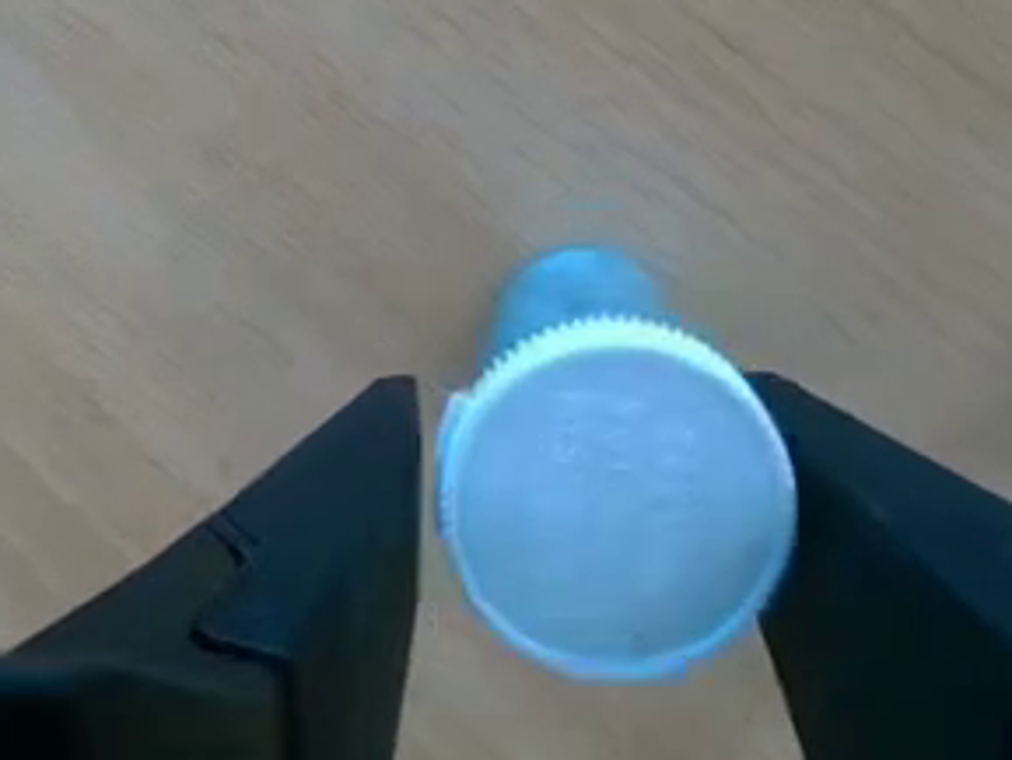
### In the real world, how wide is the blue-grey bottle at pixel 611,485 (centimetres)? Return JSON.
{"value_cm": 3}

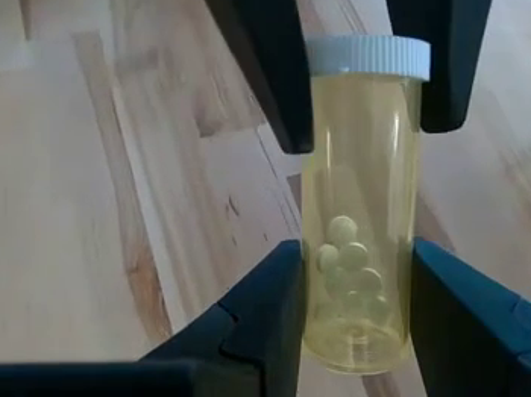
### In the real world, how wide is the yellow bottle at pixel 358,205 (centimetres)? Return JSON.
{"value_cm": 2}

